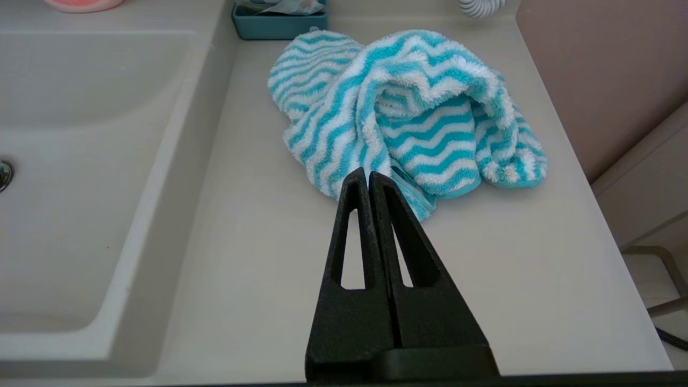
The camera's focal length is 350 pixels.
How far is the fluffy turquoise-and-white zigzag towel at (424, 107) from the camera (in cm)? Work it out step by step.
Real span ≈ 18.2 cm
Edges: (289, 149), (504, 83)
Span in the image = √((504 - 289)² + (149 - 83)²) = 225 px
Depth = focal length × real span / span in the image = 350 × 18.2 / 225 = 28.3 cm
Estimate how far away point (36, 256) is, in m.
0.342
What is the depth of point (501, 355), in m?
0.248
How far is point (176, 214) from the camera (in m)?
0.281
